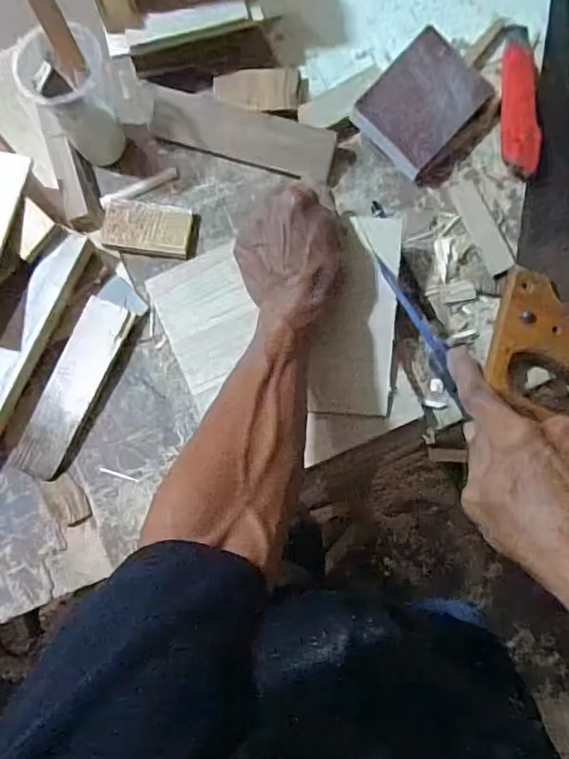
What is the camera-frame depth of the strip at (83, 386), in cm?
47.5
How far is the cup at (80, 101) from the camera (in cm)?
45.6
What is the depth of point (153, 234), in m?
0.483
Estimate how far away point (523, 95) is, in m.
0.457
